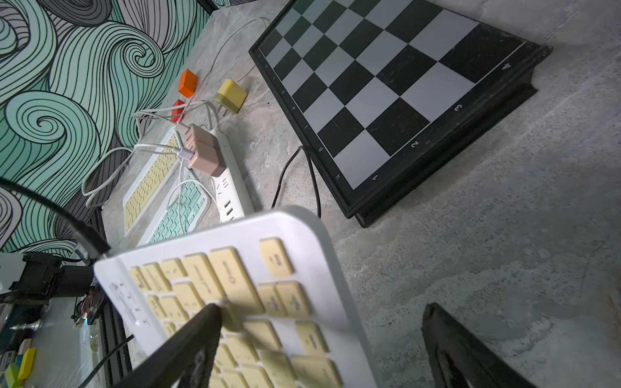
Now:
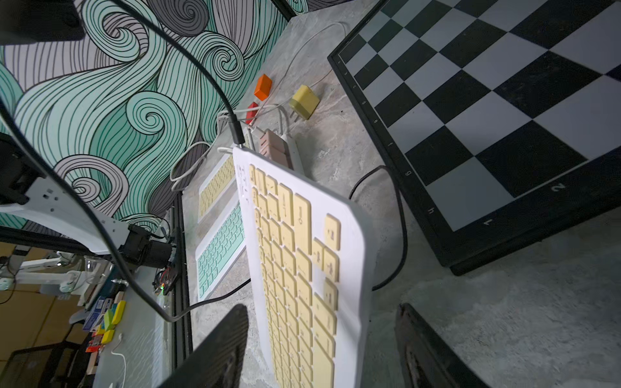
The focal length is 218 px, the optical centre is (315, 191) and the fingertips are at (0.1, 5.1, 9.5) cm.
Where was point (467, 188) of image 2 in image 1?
[361, 154]
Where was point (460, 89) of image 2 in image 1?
[354, 76]
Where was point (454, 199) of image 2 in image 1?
[353, 164]
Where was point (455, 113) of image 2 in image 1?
[351, 96]
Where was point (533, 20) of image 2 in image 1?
[399, 21]
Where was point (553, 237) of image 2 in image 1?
[422, 184]
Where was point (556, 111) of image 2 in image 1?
[412, 89]
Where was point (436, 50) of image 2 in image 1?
[337, 44]
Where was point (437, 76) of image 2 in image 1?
[338, 66]
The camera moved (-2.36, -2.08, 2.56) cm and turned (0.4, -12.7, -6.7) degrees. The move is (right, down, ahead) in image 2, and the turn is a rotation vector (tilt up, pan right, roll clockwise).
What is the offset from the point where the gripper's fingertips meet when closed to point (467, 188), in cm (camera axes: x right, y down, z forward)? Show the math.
In image 1: (361, 154)
Lens distortion: small
Without the rotation = (361, 154) rotated by (-0.4, 12.7, 6.7) degrees = (419, 162)
Shift in x = 419 - 467 = -48 px
Pixels from centre = 419 - 315 = 104 px
Depth = (focal length * move right - pixels from centre * move ahead) / shift = (218 * (-2.36) - 104 * 2.56) / (-48) = (-514.48 - 266.24) / (-48) = -780.72 / (-48) = 16.3 cm
Right of the camera = (x - centre x) * depth / focal length = (467 - 315) * 16.3 / 218 = 11.4 cm
Down from the camera = (y - centre y) * depth / focal length = (188 - 191) * 16.3 / 218 = -0.2 cm
From the fingertips = (right, down, depth) - fingertips = (11.4, -0.2, 16.3) - (0.1, 5.1, 9.5) = (11.3, -5.3, 6.8) cm
Between the fingers? no
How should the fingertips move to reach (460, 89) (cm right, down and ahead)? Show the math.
In image 1: (354, 76)
Lens distortion: small
Without the rotation = (354, 76) rotated by (-0.4, 12.7, 6.7) degrees = (421, 78)
Shift in x = 421 - 460 = -39 px
Pixels from centre = 421 - 315 = 106 px
Depth = (focal length * move right - pixels from centre * move ahead) / shift = (218 * (-2.36) - 106 * 2.56) / (-39) = (-514.48 - 271.36) / (-39) = -785.84 / (-39) = 20.1 cm
Right of the camera ~ 13.3 cm
Down from the camera ~ -8.8 cm
From the fingertips = (right, down, depth) - fingertips = (13.3, -8.8, 20.1) - (0.1, 5.1, 9.5) = (13.2, -13.9, 10.6) cm
Between the fingers? no
